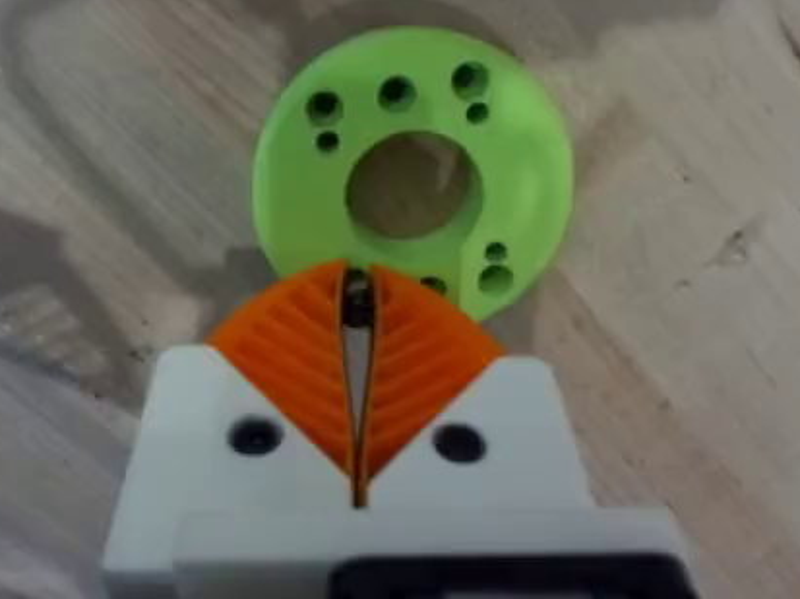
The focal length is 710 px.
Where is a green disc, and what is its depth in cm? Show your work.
Position in the image: (411, 78)
Edge pixels: (263, 129), (569, 199)
Apparent span = sqrt((569 - 263)**2 + (199 - 129)**2) = 314 px
Actual span ~ 9.1 cm
Depth = focal length * actual span / apparent span = 710 * 9.1 / 314 = 20.6 cm
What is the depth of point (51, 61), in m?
0.195
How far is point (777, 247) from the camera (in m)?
0.226
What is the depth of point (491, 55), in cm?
19.1
